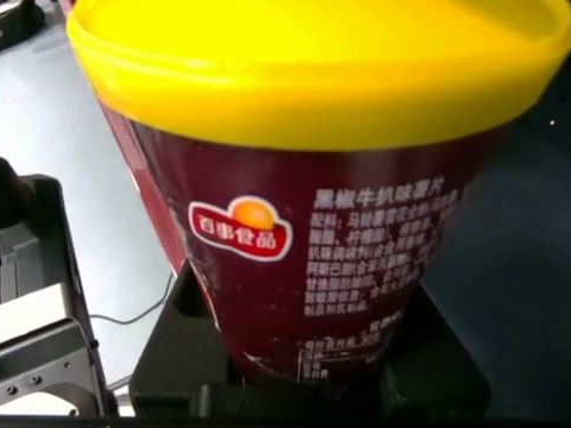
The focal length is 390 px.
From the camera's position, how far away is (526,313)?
25.0 centimetres

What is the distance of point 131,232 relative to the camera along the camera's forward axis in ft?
4.480

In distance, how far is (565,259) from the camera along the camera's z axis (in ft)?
0.894

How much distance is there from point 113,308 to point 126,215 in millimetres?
366

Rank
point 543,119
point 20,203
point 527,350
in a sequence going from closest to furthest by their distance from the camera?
point 527,350
point 543,119
point 20,203

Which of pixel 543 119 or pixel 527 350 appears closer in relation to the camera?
pixel 527 350

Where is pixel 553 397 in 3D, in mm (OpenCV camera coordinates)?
(146, 100, 222)

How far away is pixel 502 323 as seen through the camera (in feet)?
0.806

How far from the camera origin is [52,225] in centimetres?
49.4

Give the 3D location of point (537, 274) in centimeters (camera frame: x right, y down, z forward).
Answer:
(16.4, 3.9, 26.6)

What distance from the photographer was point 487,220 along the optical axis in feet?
0.958

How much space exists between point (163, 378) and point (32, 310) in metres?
0.444

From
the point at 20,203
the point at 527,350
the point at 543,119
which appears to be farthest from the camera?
the point at 20,203

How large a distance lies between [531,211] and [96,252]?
136.0 centimetres

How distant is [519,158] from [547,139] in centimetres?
2.3

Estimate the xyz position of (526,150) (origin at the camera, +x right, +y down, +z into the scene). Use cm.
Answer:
(19.6, -5.2, 33.1)

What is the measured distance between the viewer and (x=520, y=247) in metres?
0.278

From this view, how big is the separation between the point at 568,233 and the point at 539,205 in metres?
0.027

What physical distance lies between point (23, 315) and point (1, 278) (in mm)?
65

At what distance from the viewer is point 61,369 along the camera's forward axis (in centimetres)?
40.7

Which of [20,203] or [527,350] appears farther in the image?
[20,203]

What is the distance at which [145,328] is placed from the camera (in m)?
1.148

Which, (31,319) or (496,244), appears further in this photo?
(31,319)
